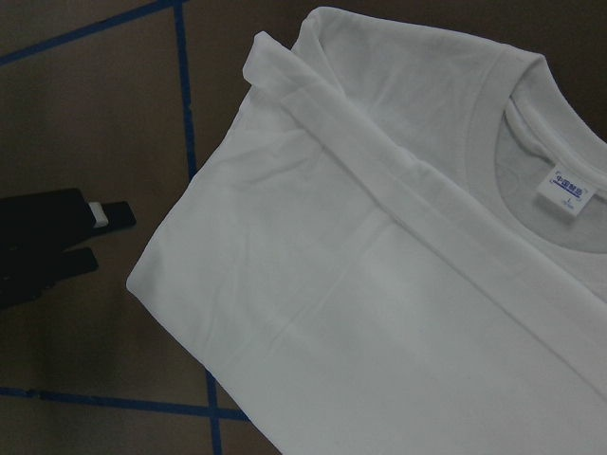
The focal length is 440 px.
### What's the depth to the point at x=455, y=220 in mm? Just the number.
328

### Need the camera-distance difference: the point at x=57, y=144 minus the point at x=491, y=314. Use mm. Just the number.
155

### What's the length of the vector from the point at x=580, y=246 to the point at x=491, y=314 in mm? Just the number.
76

### Distance from the point at x=455, y=220 to the point at x=196, y=144 in mm? Just the number.
240

### What distance is the point at x=210, y=53 from the camera at in mm? Just the number.
399

